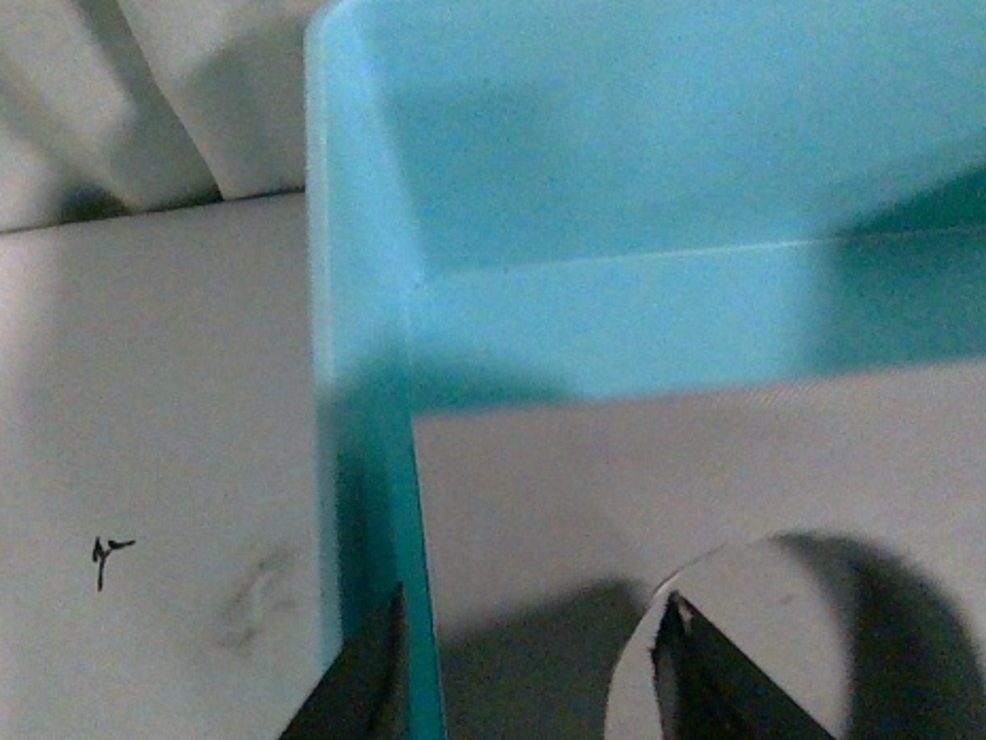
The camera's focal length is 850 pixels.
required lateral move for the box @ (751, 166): right
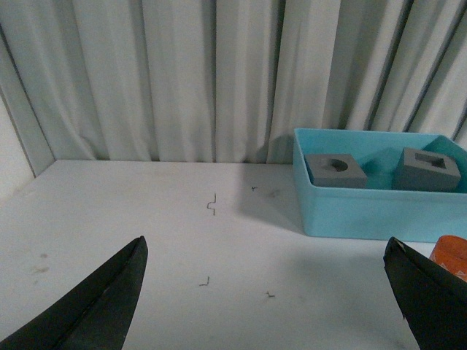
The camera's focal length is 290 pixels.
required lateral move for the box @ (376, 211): right
